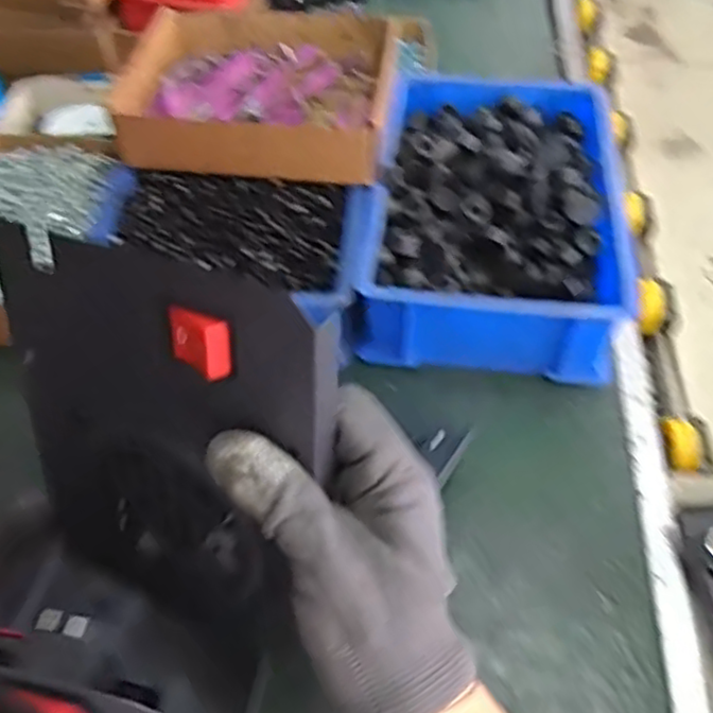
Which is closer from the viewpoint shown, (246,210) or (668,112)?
(246,210)

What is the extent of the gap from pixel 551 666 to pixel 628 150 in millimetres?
632

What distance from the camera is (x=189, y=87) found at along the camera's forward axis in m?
0.644

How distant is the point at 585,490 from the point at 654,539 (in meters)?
0.053

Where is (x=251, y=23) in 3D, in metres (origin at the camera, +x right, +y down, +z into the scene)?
(-0.100, -0.319, 0.682)

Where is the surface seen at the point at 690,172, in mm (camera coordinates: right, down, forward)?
(405, -223, 864)

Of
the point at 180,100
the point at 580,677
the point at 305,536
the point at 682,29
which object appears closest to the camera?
the point at 305,536

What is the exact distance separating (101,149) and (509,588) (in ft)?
1.758

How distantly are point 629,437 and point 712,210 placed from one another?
1.386 feet

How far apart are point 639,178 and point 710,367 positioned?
0.272 meters

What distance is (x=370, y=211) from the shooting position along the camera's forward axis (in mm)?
569

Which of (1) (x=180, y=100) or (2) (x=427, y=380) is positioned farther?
(1) (x=180, y=100)

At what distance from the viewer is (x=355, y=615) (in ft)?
0.758

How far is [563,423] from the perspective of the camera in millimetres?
537

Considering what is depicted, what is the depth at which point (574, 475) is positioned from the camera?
0.506 meters

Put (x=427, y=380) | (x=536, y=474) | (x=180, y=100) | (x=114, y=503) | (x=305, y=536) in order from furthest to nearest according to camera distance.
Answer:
(x=180, y=100)
(x=427, y=380)
(x=536, y=474)
(x=114, y=503)
(x=305, y=536)

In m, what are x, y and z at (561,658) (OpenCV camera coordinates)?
(0.123, 0.181, 0.428)

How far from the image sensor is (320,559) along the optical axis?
234 millimetres

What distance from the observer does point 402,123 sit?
69.3 cm

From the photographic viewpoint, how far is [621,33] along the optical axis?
3.514ft

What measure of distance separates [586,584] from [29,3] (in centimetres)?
83.9

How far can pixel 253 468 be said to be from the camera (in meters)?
0.241

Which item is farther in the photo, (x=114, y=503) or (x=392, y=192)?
(x=392, y=192)
